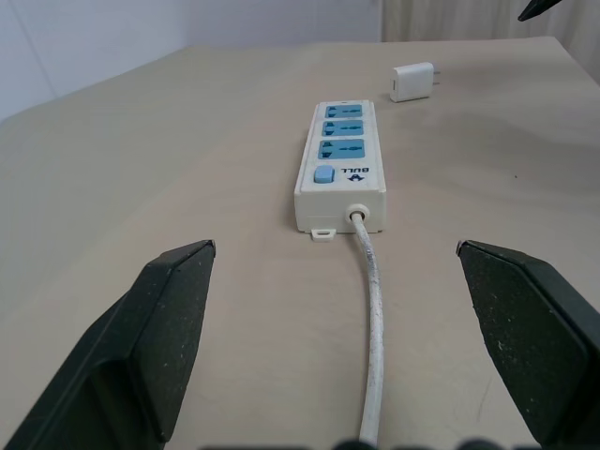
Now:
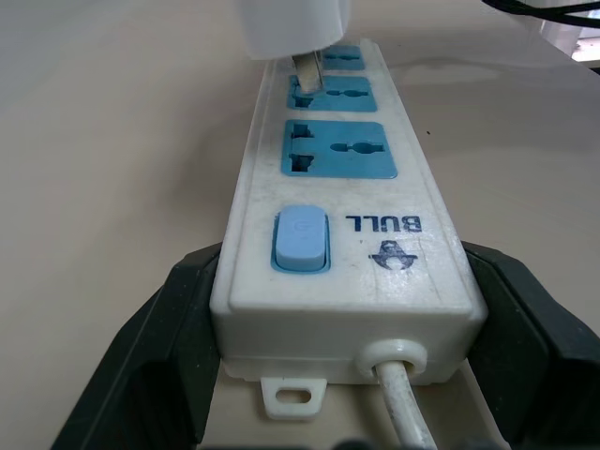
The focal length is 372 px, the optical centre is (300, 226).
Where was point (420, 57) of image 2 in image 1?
[497, 125]
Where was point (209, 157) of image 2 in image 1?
hidden
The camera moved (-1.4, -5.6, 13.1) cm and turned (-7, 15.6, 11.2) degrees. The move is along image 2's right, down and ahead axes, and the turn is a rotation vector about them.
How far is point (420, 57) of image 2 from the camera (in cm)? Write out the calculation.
In image 1: (497, 125)
Lens distortion: small
Without the rotation = (497, 125) rotated by (7, -15.6, -11.2) degrees = (362, 60)
Disparity in x = 362 − 420 = -58 px
Pixels from centre = 362 − 300 = 62 px
Depth = (focal length × move right − pixels from centre × move ahead) / disparity = (372 × (-1.4) − 62 × 13.1) / (-58) = (-520.8 − 812.2) / (-58) = -1333 / (-58) = 23.0 cm
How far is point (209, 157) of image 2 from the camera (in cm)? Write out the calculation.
In image 1: hidden, so can't triangulate
Depth by eye ≈ 16.8 cm
